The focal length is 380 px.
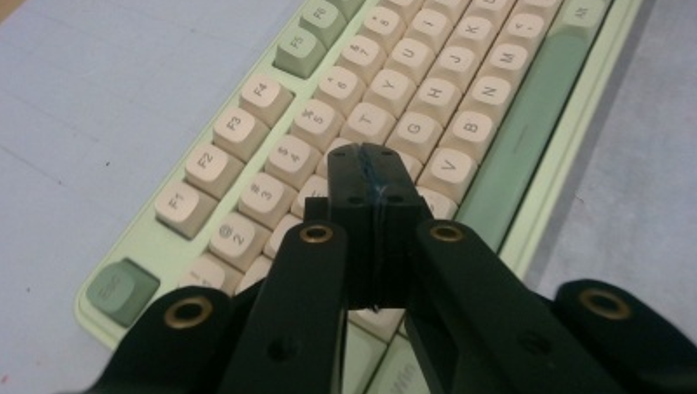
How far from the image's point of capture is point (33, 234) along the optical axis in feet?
0.630

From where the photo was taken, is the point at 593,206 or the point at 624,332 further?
the point at 593,206

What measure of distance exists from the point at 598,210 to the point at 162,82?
0.236m

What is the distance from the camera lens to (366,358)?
11.8cm

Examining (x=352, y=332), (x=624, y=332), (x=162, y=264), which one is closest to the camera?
(x=624, y=332)

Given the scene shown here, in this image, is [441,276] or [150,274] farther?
[150,274]

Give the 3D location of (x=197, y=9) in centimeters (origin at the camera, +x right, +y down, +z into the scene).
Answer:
(-9.9, -12.3, 24.7)

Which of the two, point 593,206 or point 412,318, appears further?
point 593,206

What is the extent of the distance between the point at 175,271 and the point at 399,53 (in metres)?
0.128

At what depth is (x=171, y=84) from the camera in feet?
0.729

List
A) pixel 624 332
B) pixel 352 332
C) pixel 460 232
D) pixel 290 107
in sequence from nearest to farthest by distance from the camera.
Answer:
pixel 624 332 < pixel 460 232 < pixel 352 332 < pixel 290 107

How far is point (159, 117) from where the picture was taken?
0.213m

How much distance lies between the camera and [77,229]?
18.9 centimetres

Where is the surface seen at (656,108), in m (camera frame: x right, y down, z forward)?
(0.137, -0.039, 0.171)

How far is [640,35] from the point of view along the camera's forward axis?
18.8cm

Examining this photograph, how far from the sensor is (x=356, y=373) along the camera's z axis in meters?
0.117

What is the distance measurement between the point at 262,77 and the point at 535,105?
0.111m

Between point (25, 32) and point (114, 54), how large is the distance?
0.283 feet

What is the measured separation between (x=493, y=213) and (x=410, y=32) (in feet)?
0.295

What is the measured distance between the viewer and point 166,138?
0.675 feet

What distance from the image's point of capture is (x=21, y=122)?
22.7 centimetres

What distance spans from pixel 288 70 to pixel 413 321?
129 millimetres

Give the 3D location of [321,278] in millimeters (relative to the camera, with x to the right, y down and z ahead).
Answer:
(-5, 14, 66)
